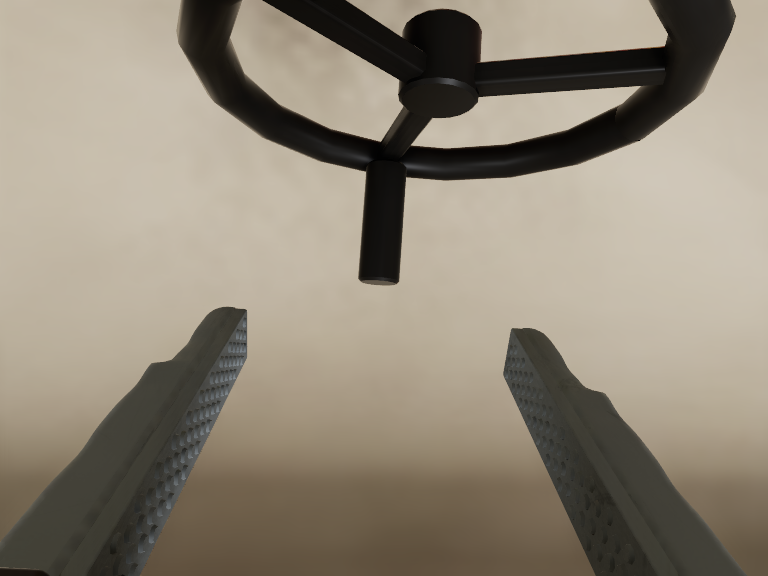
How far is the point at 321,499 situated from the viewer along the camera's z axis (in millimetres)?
431

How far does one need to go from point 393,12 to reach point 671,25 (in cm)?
38.8

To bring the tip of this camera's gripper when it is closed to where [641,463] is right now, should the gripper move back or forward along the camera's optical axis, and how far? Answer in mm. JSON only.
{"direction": "back", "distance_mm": 63}

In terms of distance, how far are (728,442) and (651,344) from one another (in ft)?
0.422

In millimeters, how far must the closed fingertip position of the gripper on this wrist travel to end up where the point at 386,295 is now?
296

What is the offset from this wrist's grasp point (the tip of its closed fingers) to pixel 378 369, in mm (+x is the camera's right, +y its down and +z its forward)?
(-3, 52, 287)

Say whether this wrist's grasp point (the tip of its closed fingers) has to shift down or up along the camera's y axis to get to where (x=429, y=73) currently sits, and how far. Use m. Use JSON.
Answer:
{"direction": "up", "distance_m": 0.096}

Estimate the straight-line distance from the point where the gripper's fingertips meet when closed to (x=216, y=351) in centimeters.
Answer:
5.2

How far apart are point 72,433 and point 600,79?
0.410 meters

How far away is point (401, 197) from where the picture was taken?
0.283m

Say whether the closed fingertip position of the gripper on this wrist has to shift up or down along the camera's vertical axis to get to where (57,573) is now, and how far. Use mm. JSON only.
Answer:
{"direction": "down", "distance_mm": 21}

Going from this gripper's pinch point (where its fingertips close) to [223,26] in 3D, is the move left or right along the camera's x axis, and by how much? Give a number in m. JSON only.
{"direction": "left", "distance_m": 0.050}

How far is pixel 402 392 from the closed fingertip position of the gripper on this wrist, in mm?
299

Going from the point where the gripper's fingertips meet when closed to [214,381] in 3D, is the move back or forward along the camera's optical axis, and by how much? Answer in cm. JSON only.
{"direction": "back", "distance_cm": 3.9}

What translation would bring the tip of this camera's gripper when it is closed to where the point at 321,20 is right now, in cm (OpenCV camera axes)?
(-1.8, -10.2, 0.2)

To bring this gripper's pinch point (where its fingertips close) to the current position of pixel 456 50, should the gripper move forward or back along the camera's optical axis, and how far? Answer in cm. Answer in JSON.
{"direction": "forward", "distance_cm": 3.1}

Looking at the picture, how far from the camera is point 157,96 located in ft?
1.423

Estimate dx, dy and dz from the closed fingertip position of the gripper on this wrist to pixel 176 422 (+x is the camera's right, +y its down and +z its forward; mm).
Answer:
(-39, 10, -62)

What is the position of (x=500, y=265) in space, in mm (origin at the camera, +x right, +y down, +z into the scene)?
(107, -21, 492)

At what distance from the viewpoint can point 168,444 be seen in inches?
3.97
